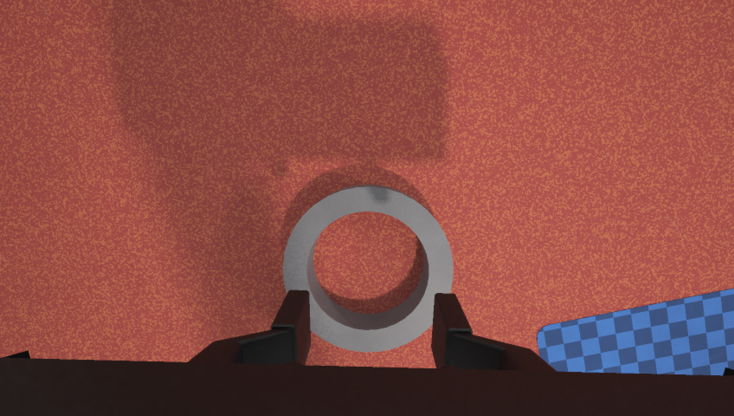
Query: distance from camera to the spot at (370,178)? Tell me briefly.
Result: The depth of the spot at (370,178) is 9.1 in.
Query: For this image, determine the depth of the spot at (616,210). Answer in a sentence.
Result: The z-distance from the camera to the spot at (616,210) is 9.0 in.
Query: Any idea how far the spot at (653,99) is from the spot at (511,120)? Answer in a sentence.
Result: A straight line from the spot at (653,99) to the spot at (511,120) would be 3.5 in long.
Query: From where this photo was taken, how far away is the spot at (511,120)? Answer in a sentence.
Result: The camera is separated from the spot at (511,120) by 8.8 in.
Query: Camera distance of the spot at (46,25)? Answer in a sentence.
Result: In this image, the depth of the spot at (46,25) is roughly 8.8 in.
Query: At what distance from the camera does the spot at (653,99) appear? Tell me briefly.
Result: The scene depth at the spot at (653,99) is 8.7 in.
